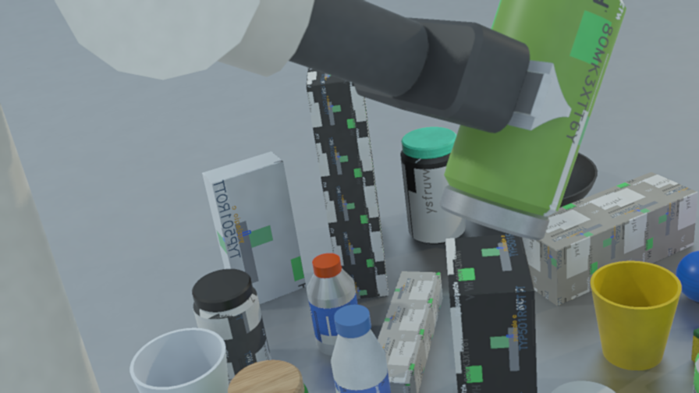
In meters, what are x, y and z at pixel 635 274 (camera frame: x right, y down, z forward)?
(0.291, 0.080, 0.806)

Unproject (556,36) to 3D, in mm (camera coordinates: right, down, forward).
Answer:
(115, -89, 438)

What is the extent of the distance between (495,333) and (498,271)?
51 mm

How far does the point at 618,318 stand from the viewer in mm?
751

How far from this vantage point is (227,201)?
2.950ft

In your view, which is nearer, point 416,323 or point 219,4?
point 219,4

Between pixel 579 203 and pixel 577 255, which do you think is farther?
pixel 579 203

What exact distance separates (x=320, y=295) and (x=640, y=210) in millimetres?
384

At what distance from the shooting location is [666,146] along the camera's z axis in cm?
121.2

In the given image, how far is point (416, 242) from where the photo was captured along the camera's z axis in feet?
3.459

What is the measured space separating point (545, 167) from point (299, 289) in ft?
1.914

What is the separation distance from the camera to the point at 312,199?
1.206 meters

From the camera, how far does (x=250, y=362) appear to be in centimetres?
82.3

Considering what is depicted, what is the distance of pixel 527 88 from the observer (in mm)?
401

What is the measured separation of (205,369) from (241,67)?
0.466 m

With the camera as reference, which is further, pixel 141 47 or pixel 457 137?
pixel 457 137

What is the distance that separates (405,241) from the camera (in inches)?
41.73
